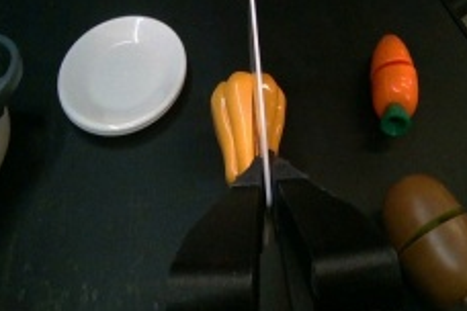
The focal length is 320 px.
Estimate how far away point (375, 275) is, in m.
0.072
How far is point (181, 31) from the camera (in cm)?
32.3
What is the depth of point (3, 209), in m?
0.226
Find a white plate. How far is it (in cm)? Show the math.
Pixel: (121, 74)
Endpoints: (60, 75), (185, 75)
Apparent span = 185 - 60 = 125 px
Physical span: about 10.4 cm
Distance from the camera = focal length * physical span / apparent span = 320 * 10.4 / 125 = 26.6 cm
